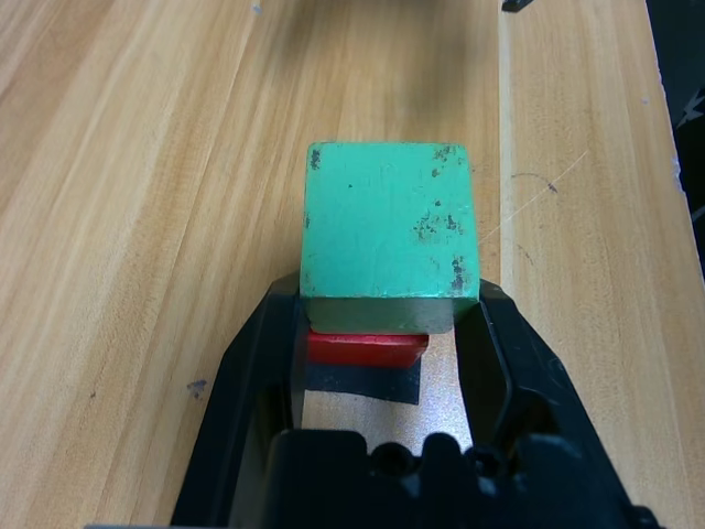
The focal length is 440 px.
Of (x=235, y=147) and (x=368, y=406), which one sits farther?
(x=235, y=147)

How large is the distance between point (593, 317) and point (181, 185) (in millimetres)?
188

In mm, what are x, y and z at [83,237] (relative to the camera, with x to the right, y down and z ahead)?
(-115, -13, 184)

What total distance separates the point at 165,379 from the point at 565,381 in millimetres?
139

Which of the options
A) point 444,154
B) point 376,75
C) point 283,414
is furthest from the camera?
point 376,75

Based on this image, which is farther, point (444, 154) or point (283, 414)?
point (444, 154)

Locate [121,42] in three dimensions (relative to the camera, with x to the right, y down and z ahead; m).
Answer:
(-0.124, -0.120, 0.230)

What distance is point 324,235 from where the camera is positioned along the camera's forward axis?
0.094 m

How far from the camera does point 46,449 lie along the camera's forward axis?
5.92 inches

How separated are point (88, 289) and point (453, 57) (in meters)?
0.213

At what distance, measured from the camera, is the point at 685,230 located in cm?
19.9

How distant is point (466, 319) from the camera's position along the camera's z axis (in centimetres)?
10.4

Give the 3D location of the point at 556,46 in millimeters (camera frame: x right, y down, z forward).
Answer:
(115, -125, 244)

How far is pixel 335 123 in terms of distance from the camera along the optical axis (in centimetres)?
21.4

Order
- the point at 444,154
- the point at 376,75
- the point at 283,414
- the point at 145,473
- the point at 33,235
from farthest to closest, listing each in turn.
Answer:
1. the point at 376,75
2. the point at 33,235
3. the point at 145,473
4. the point at 444,154
5. the point at 283,414

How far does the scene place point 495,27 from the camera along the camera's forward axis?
0.814ft

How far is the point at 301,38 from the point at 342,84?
0.041m

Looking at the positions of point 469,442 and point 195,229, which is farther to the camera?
point 195,229

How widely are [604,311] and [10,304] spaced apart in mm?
241

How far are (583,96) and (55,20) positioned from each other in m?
0.288

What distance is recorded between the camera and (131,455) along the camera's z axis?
15.1 cm

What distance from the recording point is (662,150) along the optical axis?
217 millimetres

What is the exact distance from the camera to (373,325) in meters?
0.112
